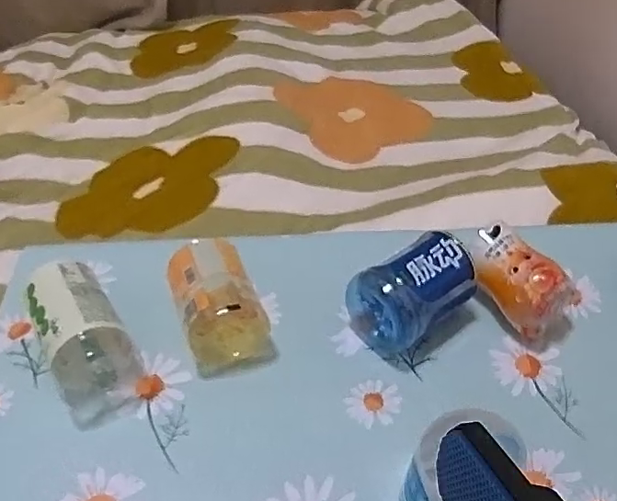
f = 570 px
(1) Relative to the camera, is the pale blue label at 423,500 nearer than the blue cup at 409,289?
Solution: yes
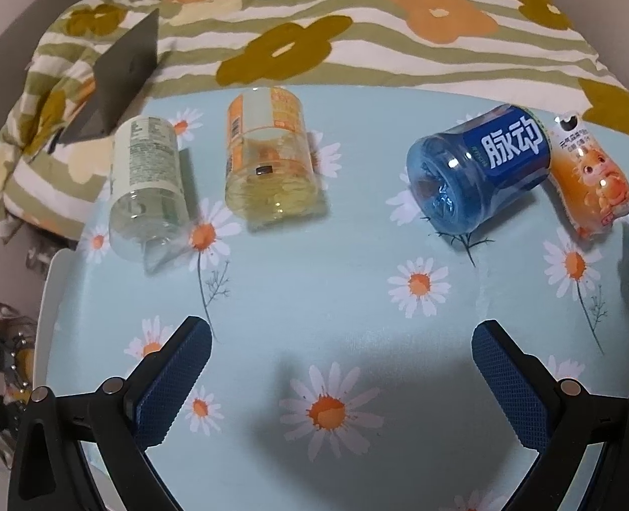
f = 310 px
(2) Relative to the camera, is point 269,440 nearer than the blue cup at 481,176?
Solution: no
